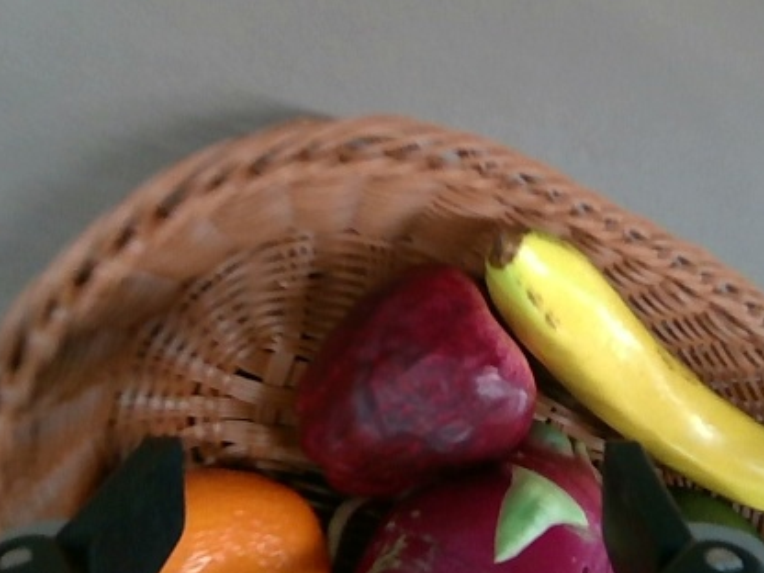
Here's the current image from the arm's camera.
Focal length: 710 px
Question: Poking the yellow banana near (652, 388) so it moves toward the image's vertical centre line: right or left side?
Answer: right

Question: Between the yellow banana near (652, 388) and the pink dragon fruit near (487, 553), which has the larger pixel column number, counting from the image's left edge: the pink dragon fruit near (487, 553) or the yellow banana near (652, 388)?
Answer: the yellow banana

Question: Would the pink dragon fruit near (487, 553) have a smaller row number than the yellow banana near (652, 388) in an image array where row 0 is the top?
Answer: no

